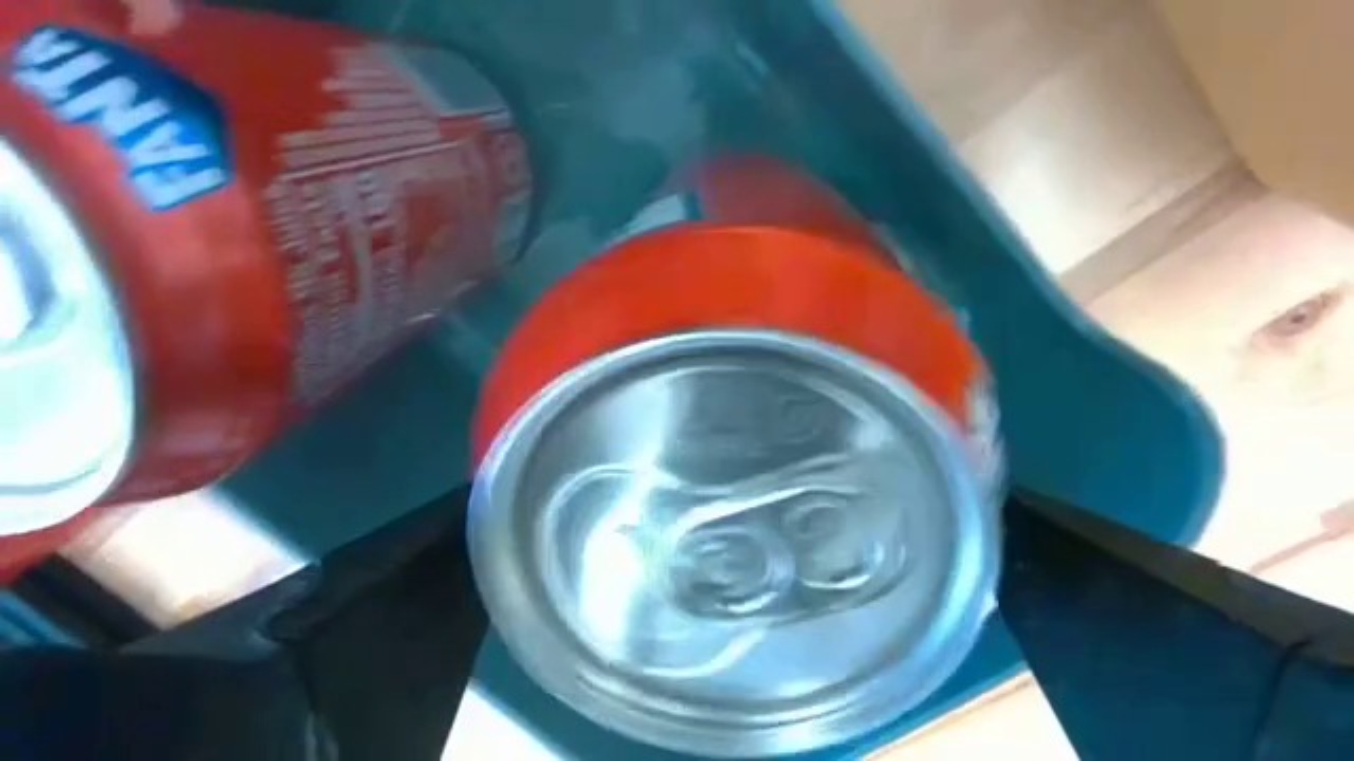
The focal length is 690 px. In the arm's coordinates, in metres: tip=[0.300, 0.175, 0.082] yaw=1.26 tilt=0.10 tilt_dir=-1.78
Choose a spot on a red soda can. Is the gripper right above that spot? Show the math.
Red soda can: at (739, 527)
Going straight down, the gripper lands at: (746, 506)
Error right in the picture ≈ 0.000 m
Error up in the picture ≈ 0.015 m (measured in the arm's xy plane; from this camera angle, the point appears below the landing spot)
Picture right, in the arm's axes = (cos(yaw), sin(yaw)) = (cos(1.26), sin(1.26)) = (0.306, 0.952)
Picture up, in the arm's axes = (-sin(yaw), cos(yaw)) = (-0.952, 0.306)
Move = error right × picture right + error up × picture up = 0.000 × (0.306, 0.952) + 0.015 × (-0.952, 0.306) = (-0.014, 0.005) m
Goal = tip + move = (0.300, 0.175) + (-0.014, 0.005) = (0.286, 0.180) m
Distance to move = √((-0.014)² + 0.005²) = 0.015 m
Lined up (within 0.02 m)? 0.015 < 0.02, so yes
